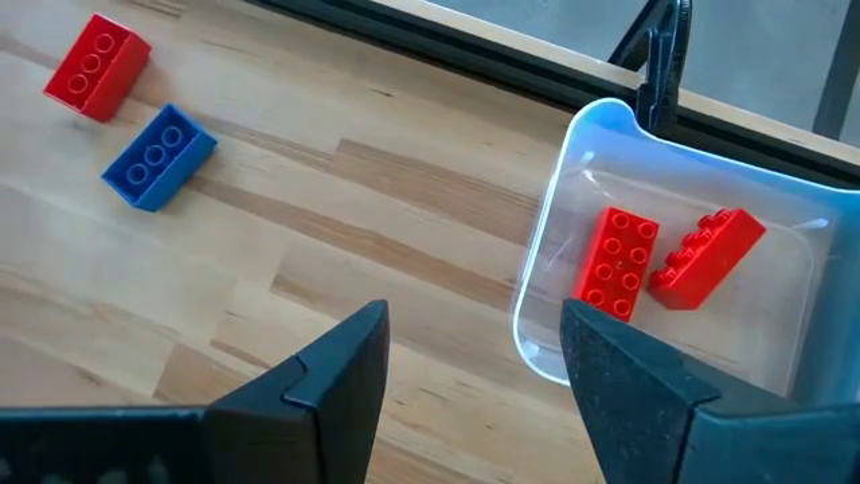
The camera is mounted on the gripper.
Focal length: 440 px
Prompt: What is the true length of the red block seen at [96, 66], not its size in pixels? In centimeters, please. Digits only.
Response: 6.5

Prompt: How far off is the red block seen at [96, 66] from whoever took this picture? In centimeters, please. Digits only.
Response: 29.3

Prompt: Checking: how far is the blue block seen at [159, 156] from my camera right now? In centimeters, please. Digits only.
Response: 28.4

